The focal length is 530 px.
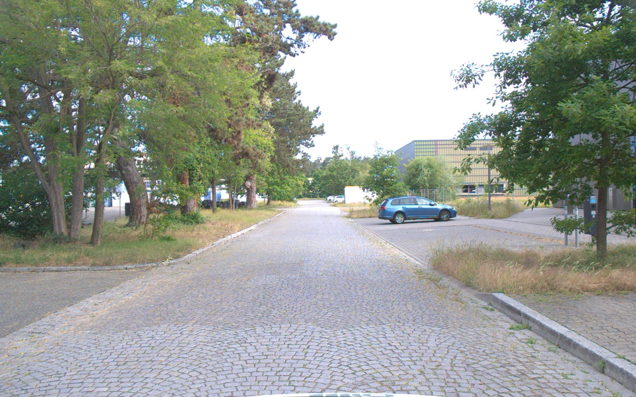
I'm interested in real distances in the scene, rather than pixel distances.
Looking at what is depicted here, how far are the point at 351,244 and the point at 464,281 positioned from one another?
806cm

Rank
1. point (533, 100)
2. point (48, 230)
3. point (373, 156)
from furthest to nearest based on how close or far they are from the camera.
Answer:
point (373, 156)
point (48, 230)
point (533, 100)

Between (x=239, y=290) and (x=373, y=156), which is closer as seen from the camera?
(x=239, y=290)

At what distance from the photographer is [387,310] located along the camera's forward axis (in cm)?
722

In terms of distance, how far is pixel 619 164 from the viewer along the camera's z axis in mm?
9000

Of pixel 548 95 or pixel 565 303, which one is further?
pixel 548 95

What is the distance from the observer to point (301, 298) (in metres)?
8.23

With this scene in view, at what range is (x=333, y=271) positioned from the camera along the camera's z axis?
1123 centimetres

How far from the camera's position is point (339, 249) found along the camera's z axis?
16.0m

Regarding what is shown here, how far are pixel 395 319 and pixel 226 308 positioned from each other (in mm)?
2422

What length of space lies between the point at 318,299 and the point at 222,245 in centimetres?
1164

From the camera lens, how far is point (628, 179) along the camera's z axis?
9067 mm

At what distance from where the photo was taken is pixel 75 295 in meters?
9.25

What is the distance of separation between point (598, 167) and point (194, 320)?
7437 millimetres

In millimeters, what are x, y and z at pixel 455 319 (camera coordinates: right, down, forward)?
(1655, 1487, 6697)

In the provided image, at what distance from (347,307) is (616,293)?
373 cm

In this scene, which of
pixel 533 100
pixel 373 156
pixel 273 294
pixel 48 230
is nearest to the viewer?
pixel 273 294

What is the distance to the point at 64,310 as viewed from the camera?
26.5 ft

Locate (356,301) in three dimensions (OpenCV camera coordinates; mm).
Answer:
(497, 1518, 8003)

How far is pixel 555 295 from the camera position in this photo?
24.6 ft

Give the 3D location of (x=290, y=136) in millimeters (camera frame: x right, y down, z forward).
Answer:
(-2870, -4890, 46533)

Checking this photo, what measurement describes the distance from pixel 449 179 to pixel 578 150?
69.6 metres

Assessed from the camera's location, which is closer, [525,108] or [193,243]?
[525,108]
